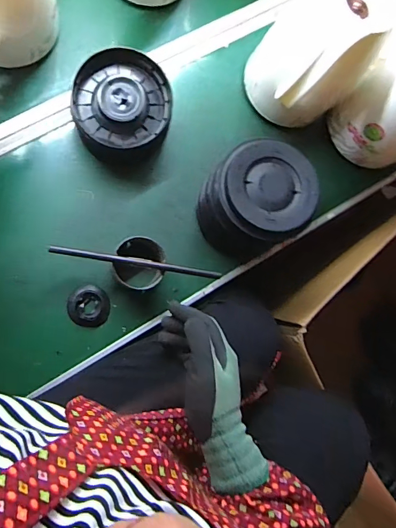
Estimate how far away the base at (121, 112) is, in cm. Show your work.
Endpoints: (121, 47), (122, 164)
Physical size ≈ 16.7 cm
Size in the image = √((122 − 121)² + (164 − 47)²) = 117 px
Focal length ≈ 400 px
Distance from the camera = focal length × physical size ÷ size in the image = 400 × 16.7 ÷ 117 = 57.1 cm
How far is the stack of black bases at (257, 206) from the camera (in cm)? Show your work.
Endpoints: (198, 197), (320, 197)
Physical size ≈ 17.0 cm
Size in the image = 320 − 198 = 122 px
Distance from the camera = focal length × physical size ÷ size in the image = 400 × 17.0 ÷ 122 = 55.7 cm
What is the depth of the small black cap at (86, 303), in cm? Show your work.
Endpoints: (66, 306), (111, 306)
Physical size ≈ 6.4 cm
Size in the image = 111 − 66 = 45 px
Distance from the camera = focal length × physical size ÷ size in the image = 400 × 6.4 ÷ 45 = 56.9 cm
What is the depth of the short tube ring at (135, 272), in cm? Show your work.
Endpoints: (139, 235), (139, 292)
Physical size ≈ 7.9 cm
Size in the image = 292 − 235 = 57 px
Distance from the camera = focal length × physical size ÷ size in the image = 400 × 7.9 ÷ 57 = 55.4 cm
